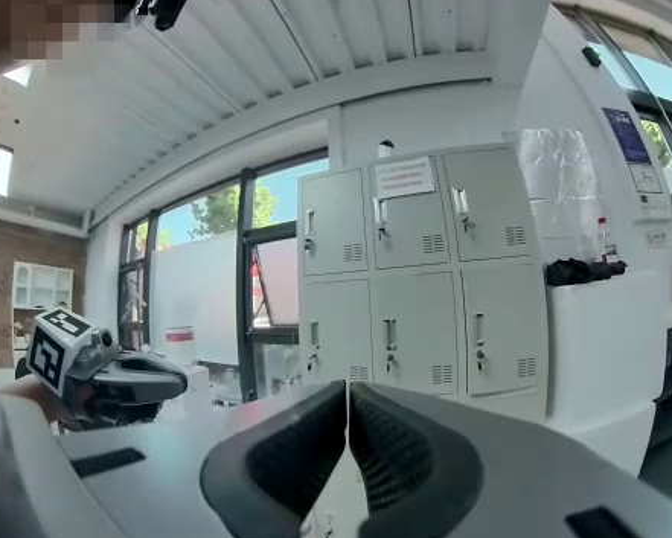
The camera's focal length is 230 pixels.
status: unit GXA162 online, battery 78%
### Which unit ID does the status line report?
GXA162

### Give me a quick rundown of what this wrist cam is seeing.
It's a bright indoor room with a white ribbed ceiling, dark-framed windows along the left and a bank of pale metal cabinets ahead. The camera's own gripper fingers are at the bottom, and a second handheld-looking device with black-and-white markers is on the left. A bottle and some dark crumpled material sit on a white surface to the right.

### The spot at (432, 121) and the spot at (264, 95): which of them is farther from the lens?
The spot at (264, 95).

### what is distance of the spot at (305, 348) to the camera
Somewhere near 2.9 feet.

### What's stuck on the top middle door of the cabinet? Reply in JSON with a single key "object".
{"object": "white paper sign with printed text"}

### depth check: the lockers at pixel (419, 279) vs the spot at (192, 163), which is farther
The spot at (192, 163).

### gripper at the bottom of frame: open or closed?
Closed, or very nearly

